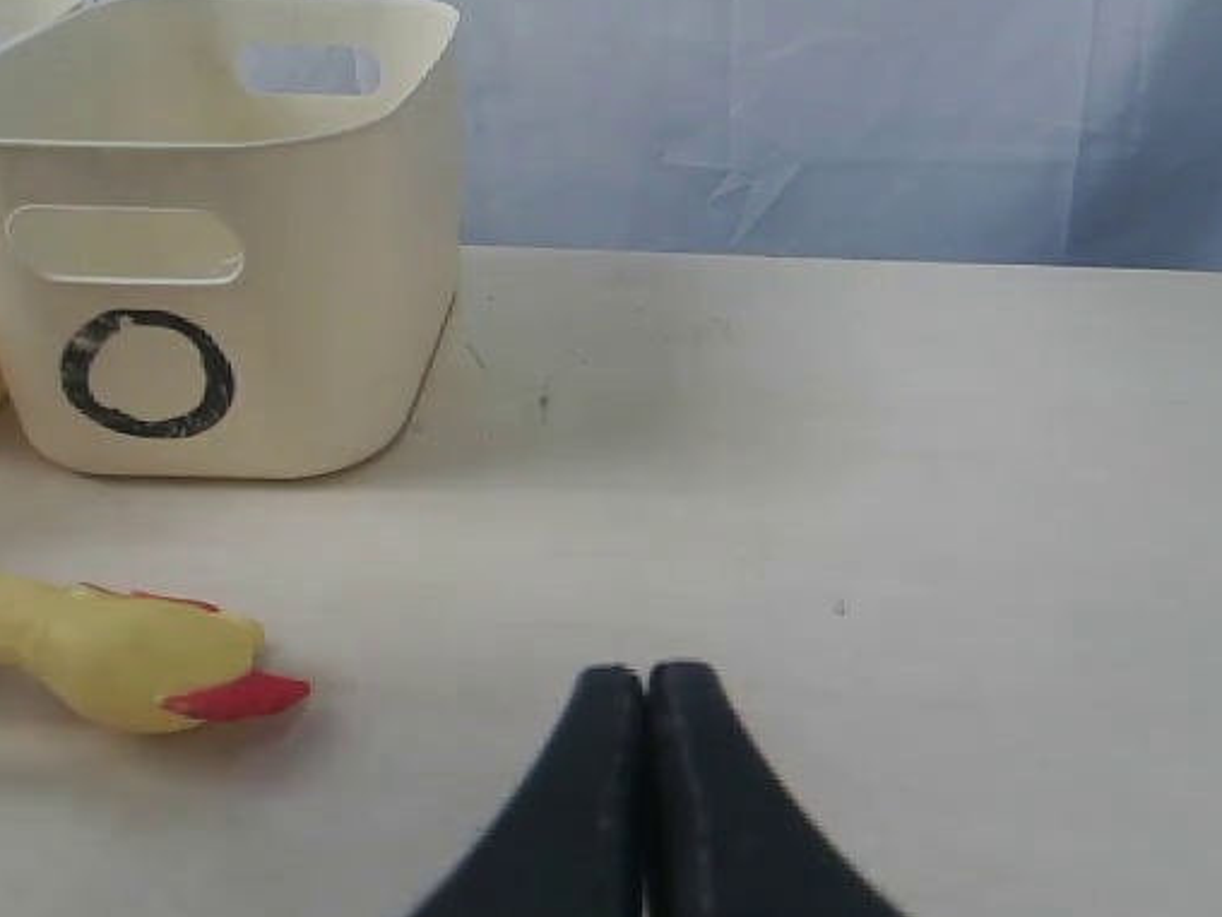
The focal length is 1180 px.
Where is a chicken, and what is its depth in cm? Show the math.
Position in the image: (138, 663)
Edges: (78, 713), (100, 587)
Apparent size = sqrt((100 - 78)**2 + (713 - 587)**2) = 128 px
Real size ~ 3.9 cm
Depth = focal length * real size / apparent size = 1180 * 3.9 / 128 = 36.0 cm
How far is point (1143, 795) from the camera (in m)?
0.35
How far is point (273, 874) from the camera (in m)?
0.33
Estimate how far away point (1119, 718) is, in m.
0.38
